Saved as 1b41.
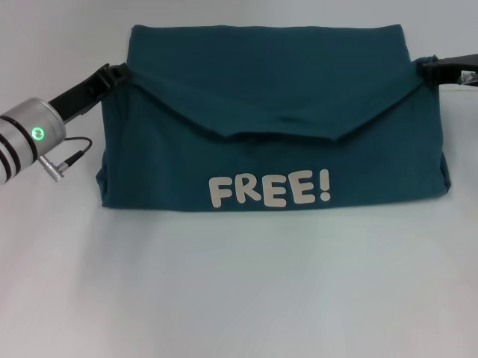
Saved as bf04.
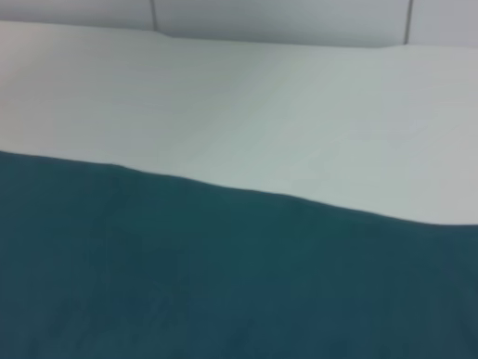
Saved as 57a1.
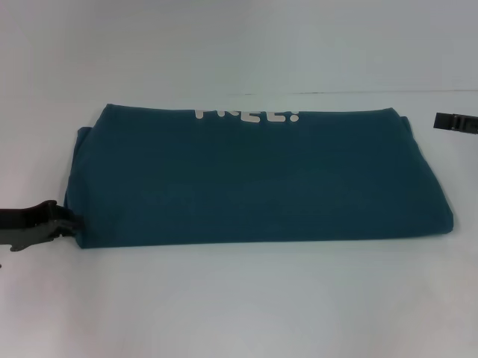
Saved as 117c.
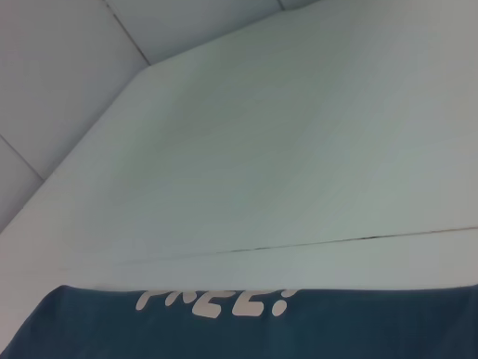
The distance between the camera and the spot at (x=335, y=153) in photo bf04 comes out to 56.1 cm.
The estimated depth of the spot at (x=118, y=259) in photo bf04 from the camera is 44.4 cm.
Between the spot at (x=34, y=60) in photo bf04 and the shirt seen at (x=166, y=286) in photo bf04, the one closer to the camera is the shirt seen at (x=166, y=286) in photo bf04.
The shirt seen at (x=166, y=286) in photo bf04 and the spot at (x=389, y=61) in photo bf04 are 48.2 cm apart.
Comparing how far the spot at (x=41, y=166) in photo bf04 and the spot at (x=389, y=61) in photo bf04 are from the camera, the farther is the spot at (x=389, y=61) in photo bf04.
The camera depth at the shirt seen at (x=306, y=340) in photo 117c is 40.9 cm.
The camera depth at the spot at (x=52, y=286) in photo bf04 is 42.3 cm.
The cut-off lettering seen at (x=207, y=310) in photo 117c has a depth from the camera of 49.8 cm.
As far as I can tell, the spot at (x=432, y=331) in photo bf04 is 36.7 cm from the camera.
